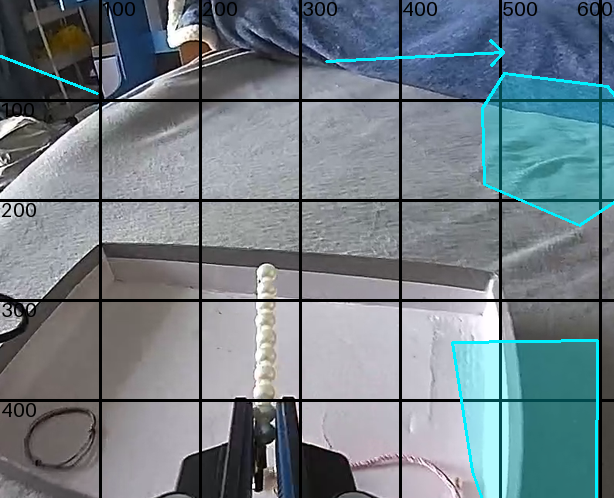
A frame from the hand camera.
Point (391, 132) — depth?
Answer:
It's 23.1 in away.
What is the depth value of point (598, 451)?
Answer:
I'd say 8.3 in.
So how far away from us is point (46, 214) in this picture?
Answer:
Its depth is about 18.3 in.
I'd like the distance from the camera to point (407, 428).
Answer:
I'd estimate 9.3 in.
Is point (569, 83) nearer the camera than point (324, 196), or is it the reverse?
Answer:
Point (324, 196) is in front.
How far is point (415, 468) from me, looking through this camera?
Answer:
That's 8.5 in.
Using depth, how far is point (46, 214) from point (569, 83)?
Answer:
My estimate is 31.2 in.
